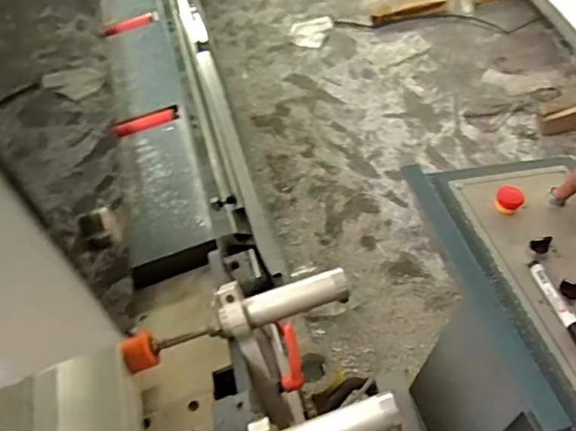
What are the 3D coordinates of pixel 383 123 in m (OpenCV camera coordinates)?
(0.404, -0.376, 2.280)

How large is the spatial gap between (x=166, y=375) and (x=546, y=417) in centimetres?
43.4

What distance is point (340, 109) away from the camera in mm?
2415

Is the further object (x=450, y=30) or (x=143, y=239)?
(x=450, y=30)

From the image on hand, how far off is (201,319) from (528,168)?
1.690 feet

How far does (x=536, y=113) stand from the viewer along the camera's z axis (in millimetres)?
2118

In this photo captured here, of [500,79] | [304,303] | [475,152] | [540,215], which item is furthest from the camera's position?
[500,79]

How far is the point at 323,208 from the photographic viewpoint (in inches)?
80.32

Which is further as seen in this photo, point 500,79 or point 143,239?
point 500,79

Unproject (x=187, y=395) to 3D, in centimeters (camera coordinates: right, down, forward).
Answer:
(-11.2, 20.6, 63.3)

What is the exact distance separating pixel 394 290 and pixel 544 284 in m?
1.119

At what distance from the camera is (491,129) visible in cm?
215.1

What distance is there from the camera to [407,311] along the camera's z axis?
1653mm

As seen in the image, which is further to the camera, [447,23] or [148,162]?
[447,23]

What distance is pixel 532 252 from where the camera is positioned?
25.57 inches

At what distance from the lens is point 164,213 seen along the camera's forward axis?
831mm

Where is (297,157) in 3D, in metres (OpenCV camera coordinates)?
(0.048, -0.226, 2.258)

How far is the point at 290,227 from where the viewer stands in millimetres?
2015

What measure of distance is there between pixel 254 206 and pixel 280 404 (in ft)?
3.698

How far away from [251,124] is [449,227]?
1.833 m

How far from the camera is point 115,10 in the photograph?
134.4cm

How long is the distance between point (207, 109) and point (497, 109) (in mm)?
1146

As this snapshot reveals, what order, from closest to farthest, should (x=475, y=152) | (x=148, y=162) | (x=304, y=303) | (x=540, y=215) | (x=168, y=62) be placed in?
1. (x=304, y=303)
2. (x=540, y=215)
3. (x=148, y=162)
4. (x=168, y=62)
5. (x=475, y=152)
